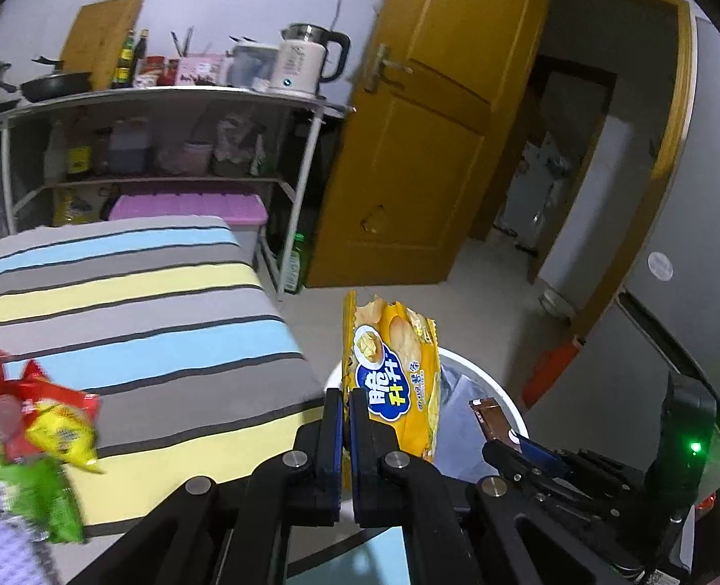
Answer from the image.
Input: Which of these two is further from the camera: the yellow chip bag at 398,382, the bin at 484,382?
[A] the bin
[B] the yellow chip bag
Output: A
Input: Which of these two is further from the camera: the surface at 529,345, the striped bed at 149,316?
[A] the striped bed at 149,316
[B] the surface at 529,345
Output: B
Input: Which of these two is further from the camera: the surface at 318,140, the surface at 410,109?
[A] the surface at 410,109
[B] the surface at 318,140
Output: B
